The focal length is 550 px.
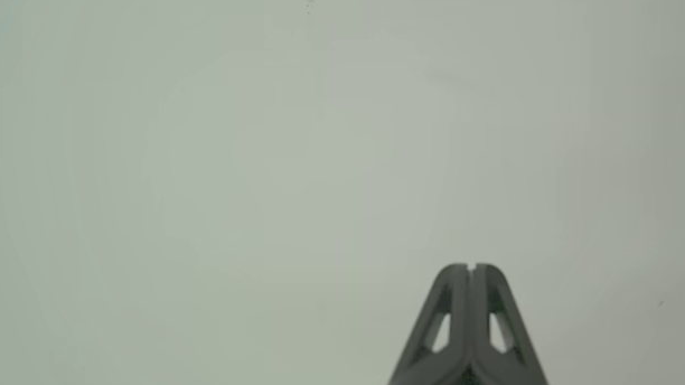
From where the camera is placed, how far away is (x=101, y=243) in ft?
2.19

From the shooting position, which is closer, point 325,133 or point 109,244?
point 325,133

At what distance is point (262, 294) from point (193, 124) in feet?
0.67

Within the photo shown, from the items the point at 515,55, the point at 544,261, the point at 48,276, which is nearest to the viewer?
the point at 515,55

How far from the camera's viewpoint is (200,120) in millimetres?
598

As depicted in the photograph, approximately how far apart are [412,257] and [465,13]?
26.7 centimetres

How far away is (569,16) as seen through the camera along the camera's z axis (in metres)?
0.50

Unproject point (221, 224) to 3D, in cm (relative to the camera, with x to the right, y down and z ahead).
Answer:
(-13.0, 3.6, 64.0)

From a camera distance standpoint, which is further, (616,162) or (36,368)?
(36,368)

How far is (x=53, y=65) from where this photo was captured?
598 millimetres

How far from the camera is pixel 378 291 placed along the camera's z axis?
2.116 feet

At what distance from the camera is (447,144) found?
56.4 centimetres

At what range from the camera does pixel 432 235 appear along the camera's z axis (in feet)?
1.99

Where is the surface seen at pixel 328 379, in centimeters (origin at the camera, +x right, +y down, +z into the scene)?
(-2.1, 24.1, 70.6)

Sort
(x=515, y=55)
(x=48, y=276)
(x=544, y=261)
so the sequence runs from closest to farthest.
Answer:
1. (x=515, y=55)
2. (x=544, y=261)
3. (x=48, y=276)

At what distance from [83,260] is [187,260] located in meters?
0.11

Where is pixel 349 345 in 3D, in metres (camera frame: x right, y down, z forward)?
(0.006, 0.189, 0.680)

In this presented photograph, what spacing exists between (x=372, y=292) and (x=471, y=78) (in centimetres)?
27.2

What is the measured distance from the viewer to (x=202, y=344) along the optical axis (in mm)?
708

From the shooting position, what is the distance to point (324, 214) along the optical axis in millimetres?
617

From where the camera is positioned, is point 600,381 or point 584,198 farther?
point 600,381

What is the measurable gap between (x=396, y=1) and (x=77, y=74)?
31.3 cm

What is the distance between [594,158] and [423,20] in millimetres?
224
